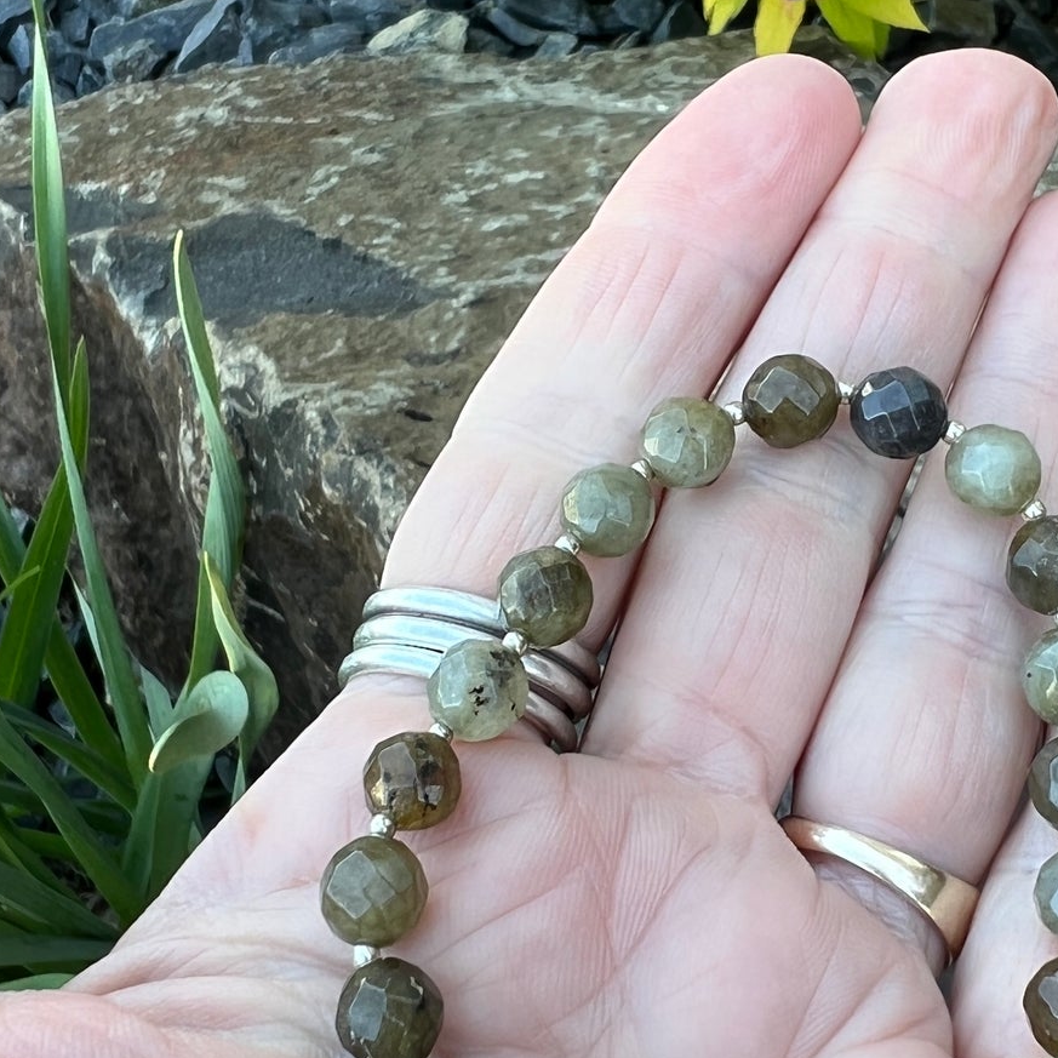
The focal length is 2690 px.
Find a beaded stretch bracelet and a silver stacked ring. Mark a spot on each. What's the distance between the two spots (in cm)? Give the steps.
Beaded stretch bracelet: pixel (497, 699), depth ≈ 19.6 cm
Silver stacked ring: pixel (456, 622), depth ≈ 20.1 cm
Difference in the image plane ≈ 0.7 cm
Depth difference = 20.1 - 19.6 = 0.5 cm
Distance = √(difference in the image plane² + depth difference²) = √(0.7² + 0.5²) = 0.9 cm
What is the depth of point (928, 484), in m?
0.22
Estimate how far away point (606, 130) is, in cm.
26.6
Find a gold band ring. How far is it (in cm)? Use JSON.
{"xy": [894, 874], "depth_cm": 20.3}
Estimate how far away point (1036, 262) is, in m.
0.21
